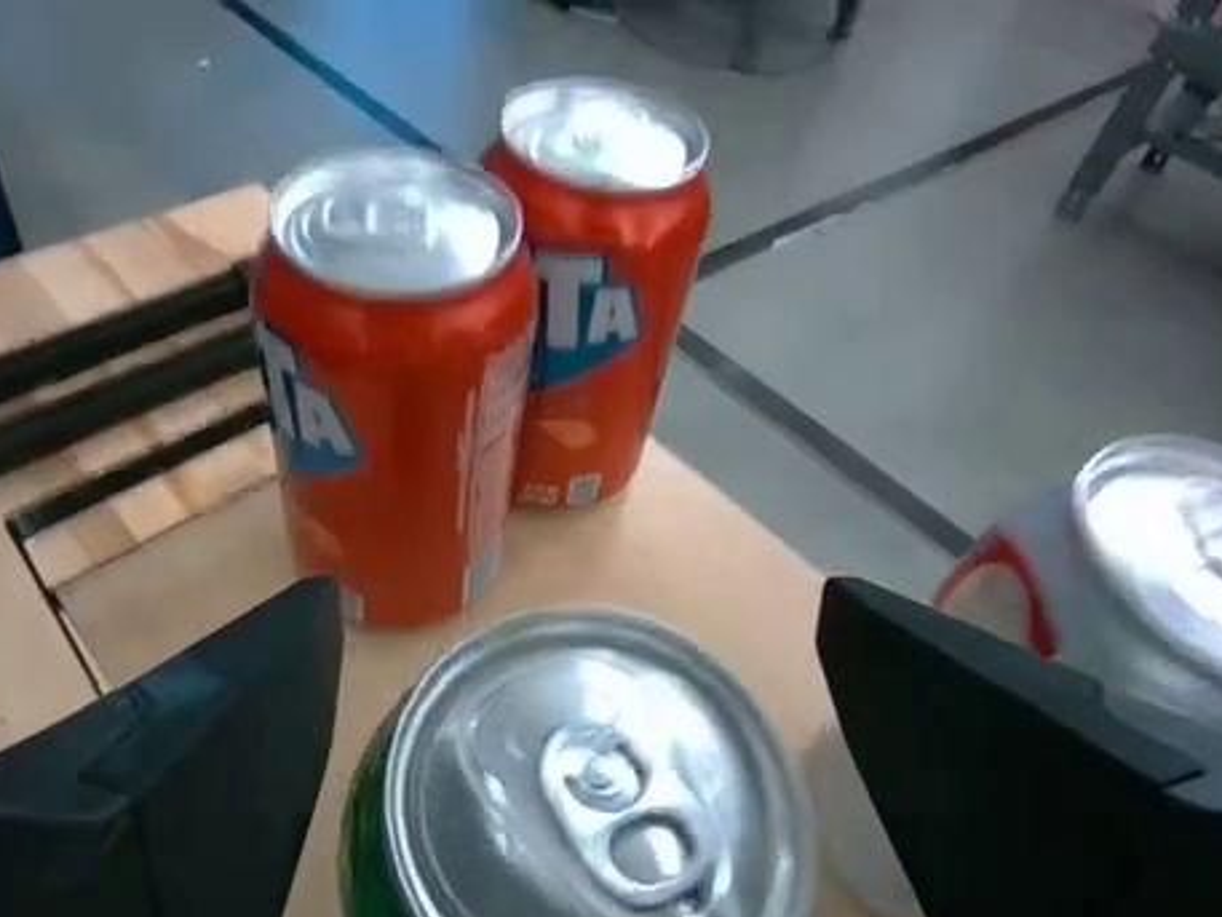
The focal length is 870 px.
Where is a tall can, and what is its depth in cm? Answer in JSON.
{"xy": [600, 148], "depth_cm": 21.8}
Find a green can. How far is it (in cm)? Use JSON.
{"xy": [576, 827], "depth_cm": 10.1}
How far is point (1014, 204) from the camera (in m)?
2.508
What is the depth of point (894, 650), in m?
0.090
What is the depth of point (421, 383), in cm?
18.3
